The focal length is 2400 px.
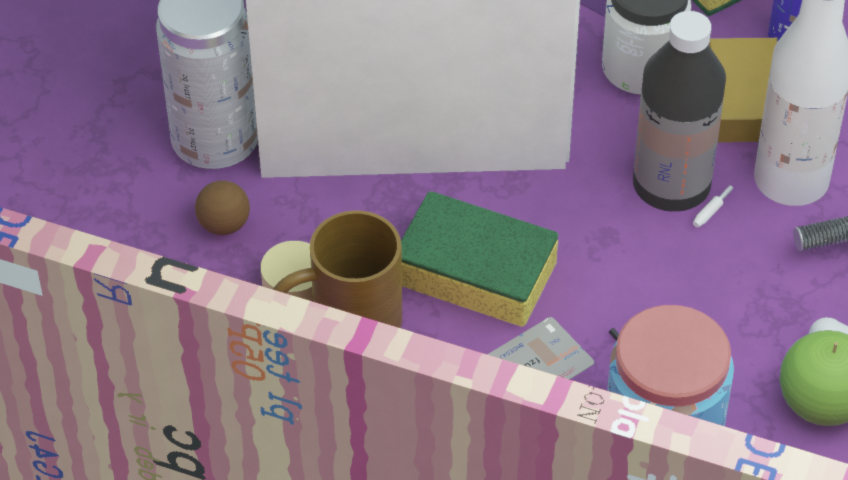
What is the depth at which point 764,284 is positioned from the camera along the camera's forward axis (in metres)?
1.83

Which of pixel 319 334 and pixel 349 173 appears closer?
pixel 319 334

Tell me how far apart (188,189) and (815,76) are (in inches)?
19.62

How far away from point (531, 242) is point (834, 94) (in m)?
0.25

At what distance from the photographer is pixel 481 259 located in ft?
5.92

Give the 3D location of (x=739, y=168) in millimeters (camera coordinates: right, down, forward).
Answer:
(251, -57, 1908)

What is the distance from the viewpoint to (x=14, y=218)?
1.13 metres

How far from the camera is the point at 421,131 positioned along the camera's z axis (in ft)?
6.13

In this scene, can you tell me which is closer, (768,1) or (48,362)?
(48,362)

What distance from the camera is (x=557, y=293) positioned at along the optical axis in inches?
72.07

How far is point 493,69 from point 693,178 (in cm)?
18.0

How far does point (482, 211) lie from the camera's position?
6.016ft

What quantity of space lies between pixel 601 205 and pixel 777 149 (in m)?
0.14

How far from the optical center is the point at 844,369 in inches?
67.28

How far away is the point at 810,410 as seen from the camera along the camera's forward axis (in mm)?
1720

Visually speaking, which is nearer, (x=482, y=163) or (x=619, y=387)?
(x=619, y=387)

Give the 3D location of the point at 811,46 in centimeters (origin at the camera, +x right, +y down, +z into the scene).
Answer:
(28.4, -14.2, 176.0)
